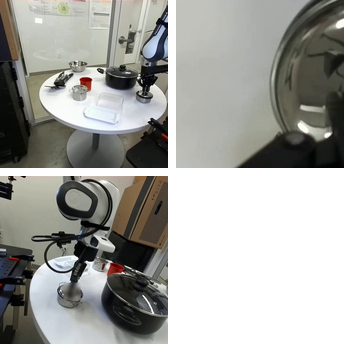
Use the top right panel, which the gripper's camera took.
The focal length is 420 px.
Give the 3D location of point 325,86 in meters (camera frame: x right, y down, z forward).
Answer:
(0.029, 0.001, 0.184)

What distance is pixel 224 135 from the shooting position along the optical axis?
257mm

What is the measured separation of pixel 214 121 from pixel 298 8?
8.5cm

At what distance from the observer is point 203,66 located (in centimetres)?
24.4

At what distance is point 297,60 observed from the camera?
182 mm

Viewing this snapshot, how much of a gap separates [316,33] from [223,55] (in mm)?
77

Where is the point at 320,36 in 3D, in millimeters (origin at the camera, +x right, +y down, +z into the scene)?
(26, -20, 176)

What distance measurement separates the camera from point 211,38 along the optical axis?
23.7 cm

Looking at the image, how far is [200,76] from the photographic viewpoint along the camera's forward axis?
246 millimetres

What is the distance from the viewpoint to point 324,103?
187 millimetres

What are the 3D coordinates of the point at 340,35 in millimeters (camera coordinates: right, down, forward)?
(34, -20, 174)

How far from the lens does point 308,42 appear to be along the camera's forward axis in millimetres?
178

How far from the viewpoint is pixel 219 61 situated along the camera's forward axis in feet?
0.789

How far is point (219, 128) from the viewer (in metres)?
0.256
